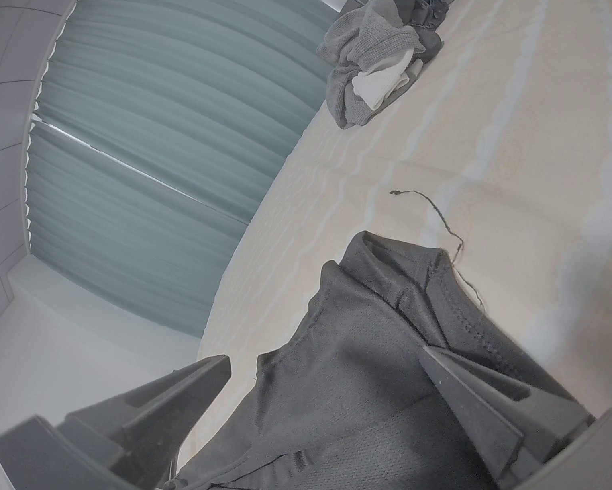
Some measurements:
(1) Depth comparison between point <323, 253> and point <219, 275>: which is farther?
A. point <323, 253> B. point <219, 275>
Solution: B
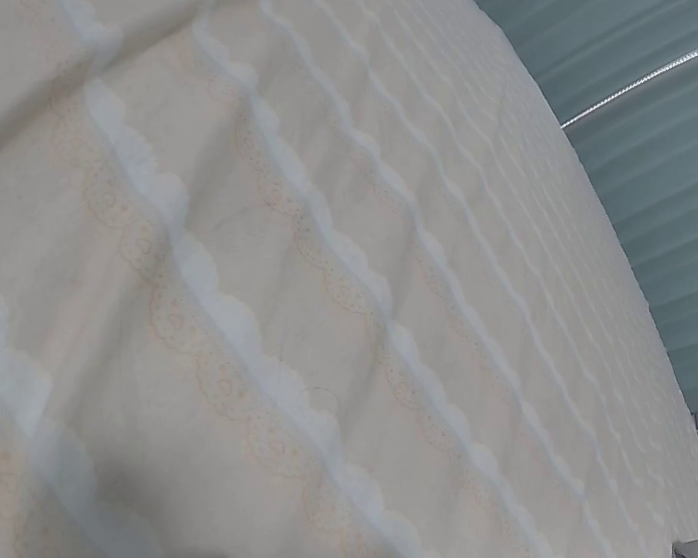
(2) Depth comparison between point <341, 51> and point <463, 120>: which is farther?
A. point <463, 120> B. point <341, 51>
Solution: A
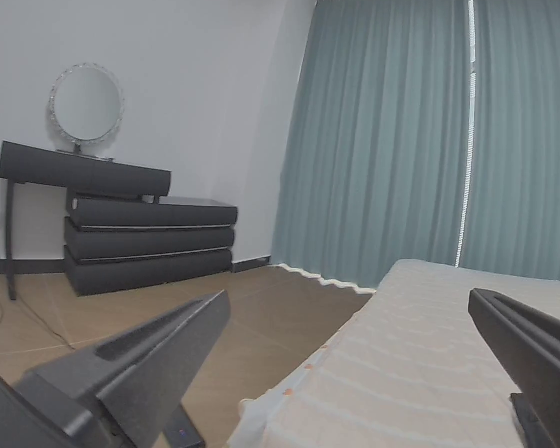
(3) Depth comparison between point <236, 78> and point <533, 263>: which is farther?
A. point <533, 263> B. point <236, 78>
Solution: B
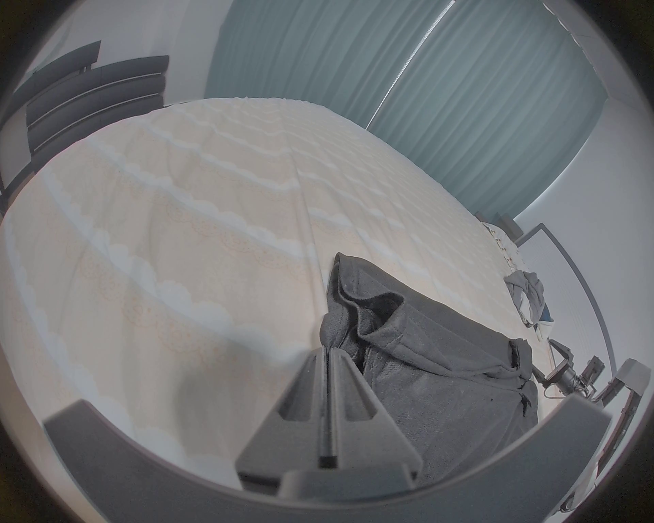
(4) Depth comparison between point <234, 274> and point <271, 109>: which is farther?
A. point <234, 274> B. point <271, 109>
Solution: B
